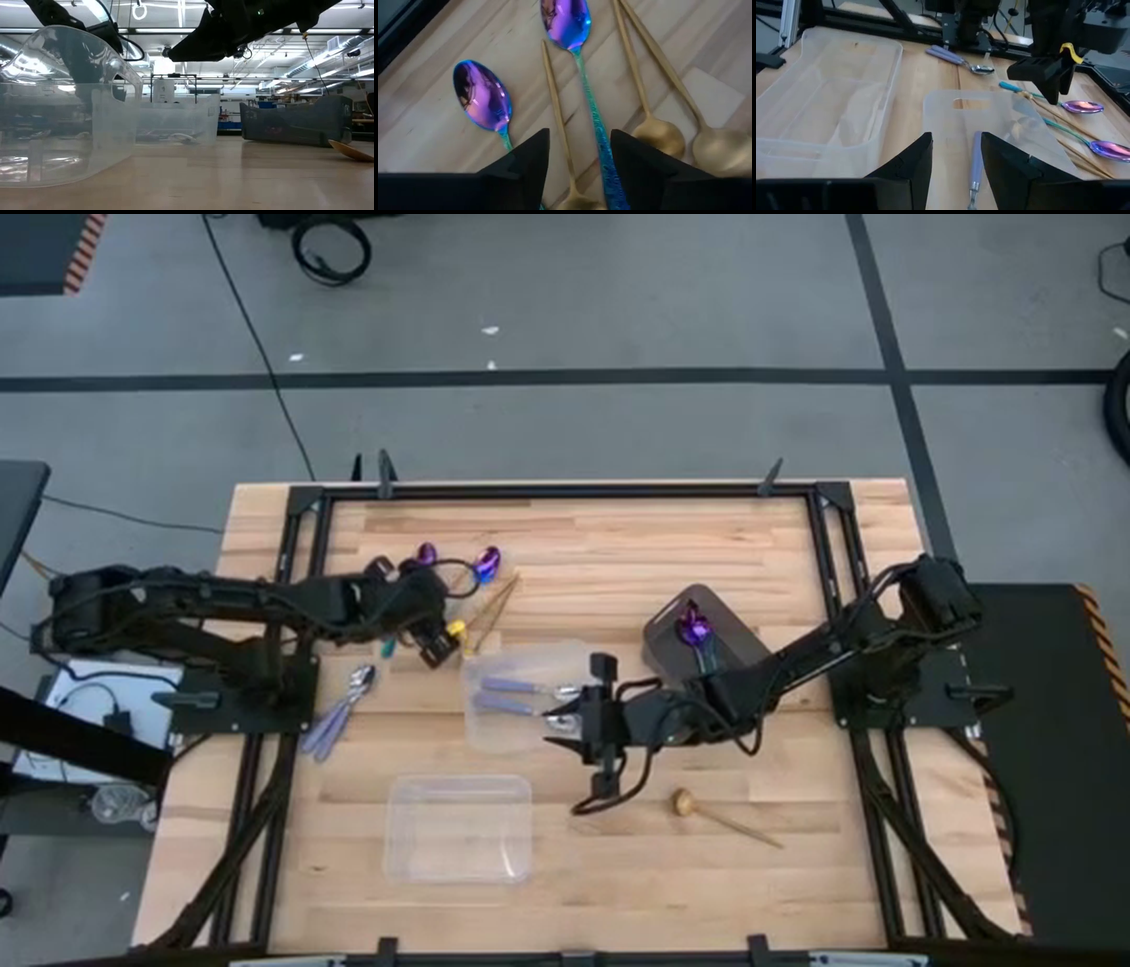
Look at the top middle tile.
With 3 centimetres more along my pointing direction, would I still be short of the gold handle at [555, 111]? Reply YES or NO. YES
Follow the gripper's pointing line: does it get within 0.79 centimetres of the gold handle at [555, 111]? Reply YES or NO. NO
